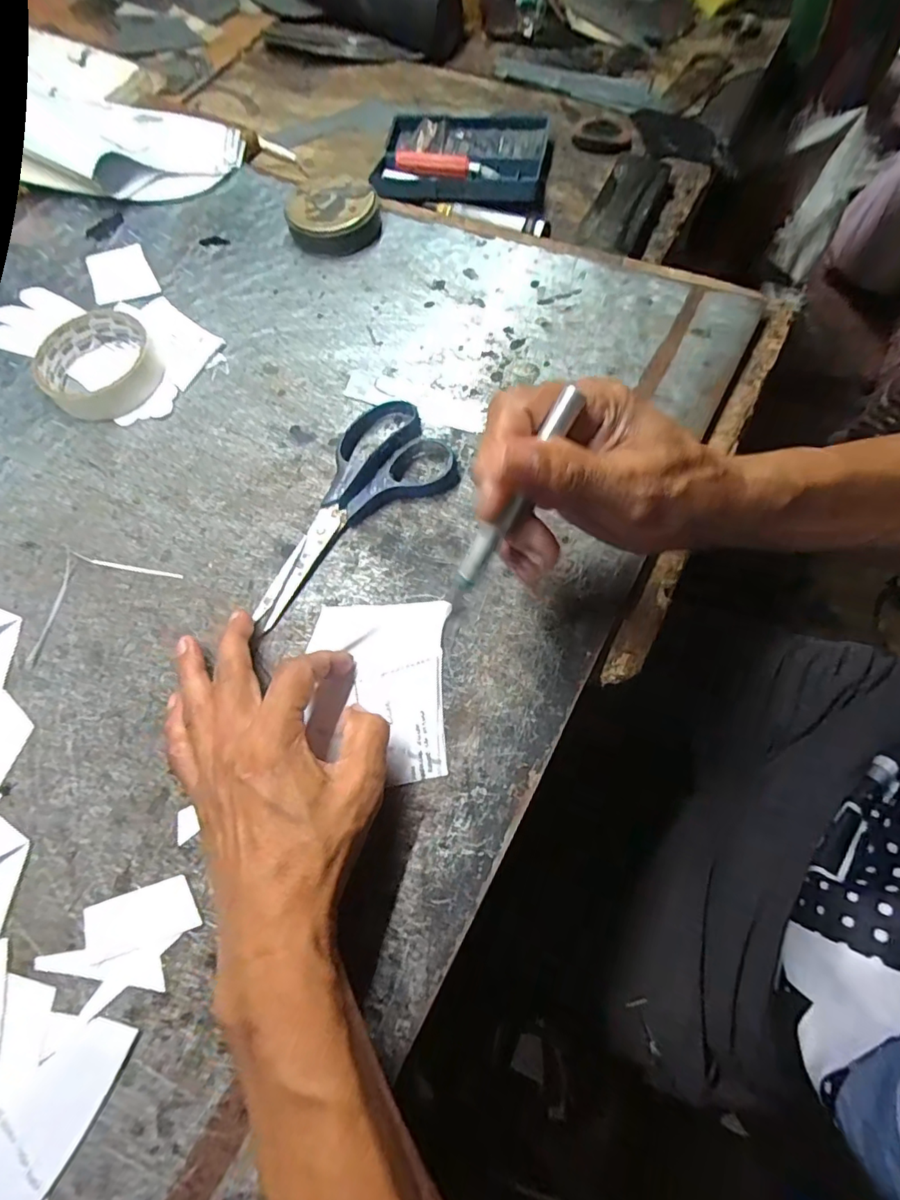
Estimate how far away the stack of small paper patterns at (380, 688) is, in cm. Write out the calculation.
Edge pixels: (392, 605), (392, 786)
Actual span: about 10.2 cm
Apparent span = 786 - 605 = 181 px
Focal length: about 540 px
Distance = focal length * actual span / apparent span = 540 * 10.2 / 181 = 30.4 cm
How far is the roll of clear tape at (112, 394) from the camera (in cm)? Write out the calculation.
Edge pixels: (43, 393), (146, 330)
Actual span: about 8.9 cm
Apparent span = sqrt((146 - 43)^2 + (393 - 330)^2) = 121 px
Distance = focal length * actual span / apparent span = 540 * 8.9 / 121 = 39.7 cm
